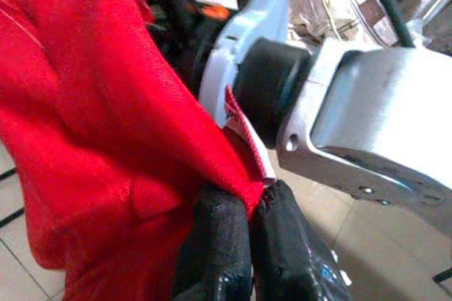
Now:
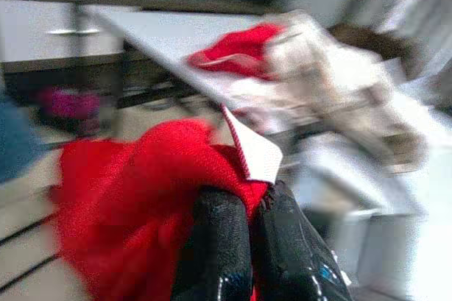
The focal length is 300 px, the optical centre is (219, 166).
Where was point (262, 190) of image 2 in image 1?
on the gripper
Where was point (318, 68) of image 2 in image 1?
out of view
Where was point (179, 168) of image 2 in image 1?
moved
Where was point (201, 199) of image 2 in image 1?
on the gripper
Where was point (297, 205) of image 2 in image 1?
on the gripper
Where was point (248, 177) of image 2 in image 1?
moved
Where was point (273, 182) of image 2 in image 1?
on the gripper
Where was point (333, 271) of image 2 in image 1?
on the gripper
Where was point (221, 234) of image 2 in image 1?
on the gripper
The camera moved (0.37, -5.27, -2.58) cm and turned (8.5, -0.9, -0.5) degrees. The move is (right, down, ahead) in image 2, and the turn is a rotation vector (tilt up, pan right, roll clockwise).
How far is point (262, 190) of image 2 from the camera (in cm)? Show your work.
Same point in image 1: it moves with the camera, so can't triangulate
Estimated depth ≈ 7.8 cm
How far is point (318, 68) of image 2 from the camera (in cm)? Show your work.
Same point in image 1: out of view, so can't triangulate
Estimated depth ≈ 54.8 cm
